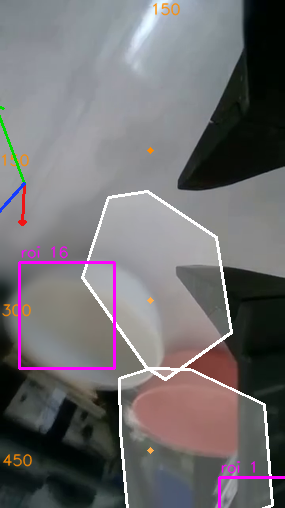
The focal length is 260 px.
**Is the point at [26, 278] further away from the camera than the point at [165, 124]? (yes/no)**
Yes.

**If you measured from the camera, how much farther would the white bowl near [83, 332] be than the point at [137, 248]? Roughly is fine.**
8 centimetres.

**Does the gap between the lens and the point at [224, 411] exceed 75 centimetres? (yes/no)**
No.

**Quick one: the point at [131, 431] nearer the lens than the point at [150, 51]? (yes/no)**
No.

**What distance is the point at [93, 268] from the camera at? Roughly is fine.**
25 centimetres.

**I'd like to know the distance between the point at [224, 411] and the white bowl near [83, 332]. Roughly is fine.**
21 centimetres.

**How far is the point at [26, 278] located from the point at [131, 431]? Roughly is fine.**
26 centimetres.

